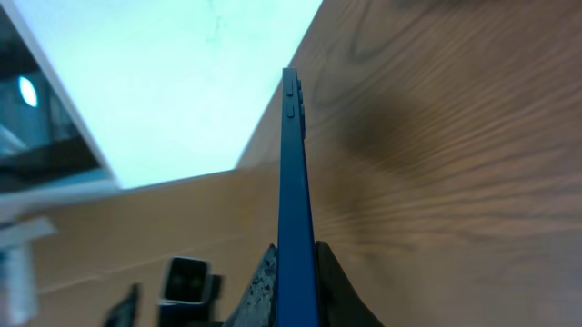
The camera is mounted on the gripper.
Work out how far point (315, 44) is from the camera's viewpoint. Give it in centimetres. Number only.
44.8

Length of the straight line joining point (530, 77) and point (233, 203) in centimetres? Number only.
88.2

Is point (27, 171) at less than 140 cm from the camera? (yes/no)
yes

